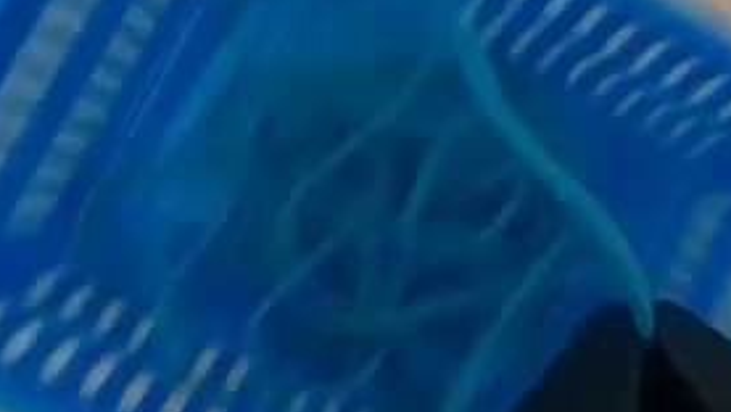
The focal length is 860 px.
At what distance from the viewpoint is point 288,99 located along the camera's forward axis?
0.657 ft

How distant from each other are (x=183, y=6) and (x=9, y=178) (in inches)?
1.99

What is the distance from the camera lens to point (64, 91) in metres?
0.17

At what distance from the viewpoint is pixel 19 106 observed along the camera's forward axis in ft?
0.54

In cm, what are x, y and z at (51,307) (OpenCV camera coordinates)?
(-6.0, 2.0, 18.5)

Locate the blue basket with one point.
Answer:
(307, 217)

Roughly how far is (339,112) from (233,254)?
0.04m

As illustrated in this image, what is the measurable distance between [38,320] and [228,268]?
40 millimetres

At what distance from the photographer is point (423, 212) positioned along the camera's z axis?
0.659ft

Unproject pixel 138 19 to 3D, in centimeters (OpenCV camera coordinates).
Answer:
(-4.4, -3.8, 18.6)

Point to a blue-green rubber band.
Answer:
(544, 165)

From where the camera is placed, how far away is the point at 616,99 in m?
0.19

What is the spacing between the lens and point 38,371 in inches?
6.20

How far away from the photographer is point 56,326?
0.18m

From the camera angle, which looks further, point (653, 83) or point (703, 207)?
point (703, 207)

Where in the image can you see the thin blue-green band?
(613, 246)

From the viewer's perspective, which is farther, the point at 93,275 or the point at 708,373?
the point at 93,275

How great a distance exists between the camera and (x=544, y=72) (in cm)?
19.5

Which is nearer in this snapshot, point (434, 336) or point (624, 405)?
point (624, 405)

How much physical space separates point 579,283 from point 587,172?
0.03 meters
